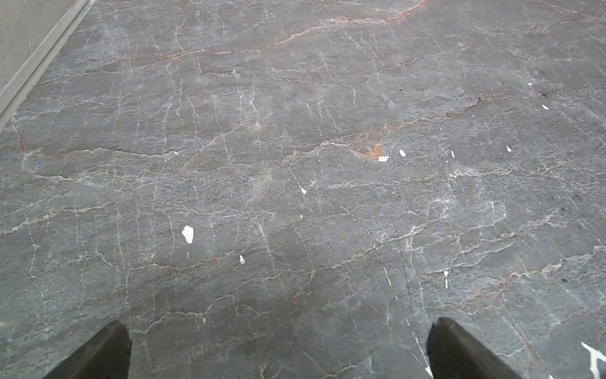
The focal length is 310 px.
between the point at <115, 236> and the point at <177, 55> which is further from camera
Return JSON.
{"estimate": "point at <177, 55>"}

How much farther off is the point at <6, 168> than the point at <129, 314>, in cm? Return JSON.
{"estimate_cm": 3.5}

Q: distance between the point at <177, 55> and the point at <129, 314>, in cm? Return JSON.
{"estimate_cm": 19.4}

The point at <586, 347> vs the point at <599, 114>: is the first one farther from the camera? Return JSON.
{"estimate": false}

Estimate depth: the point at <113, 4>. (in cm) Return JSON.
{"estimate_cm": 28.2}

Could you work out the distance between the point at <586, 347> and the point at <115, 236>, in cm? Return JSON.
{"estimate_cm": 24.0}

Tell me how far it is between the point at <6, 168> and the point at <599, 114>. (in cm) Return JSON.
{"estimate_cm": 41.5}

